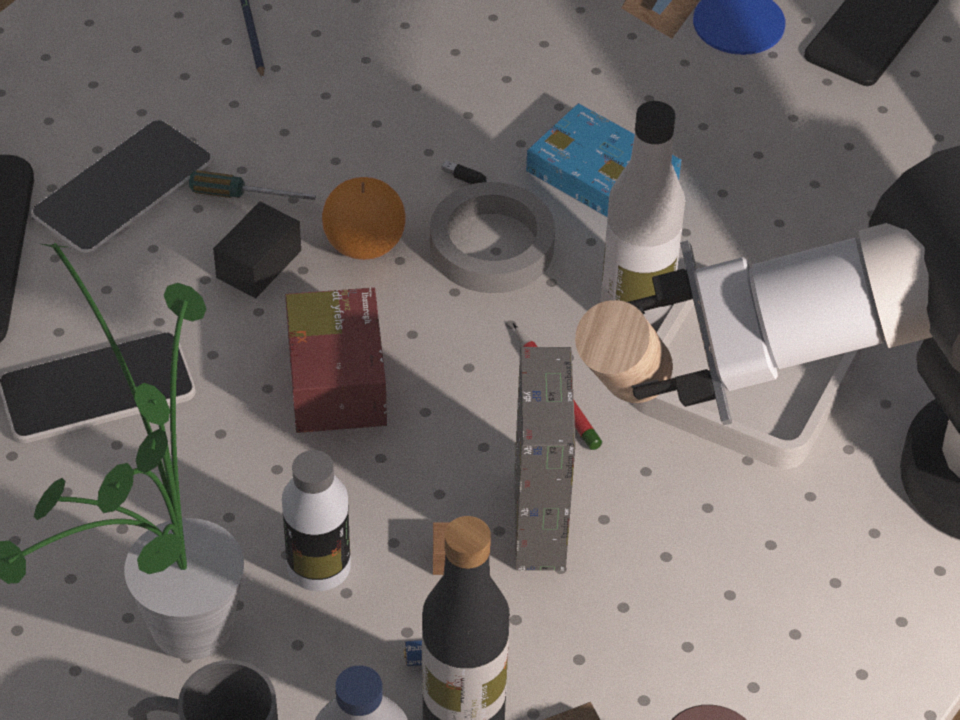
1. Can you tell how far the phone @ 89,387 is from the camera? No need to be exact.
1.9 m
2. which is nearer, the surface at 766,166 or the box @ 544,457
The box @ 544,457
3. Give the depth of the surface at 374,207 relative to the camera. No need to be exact.
2.0 m
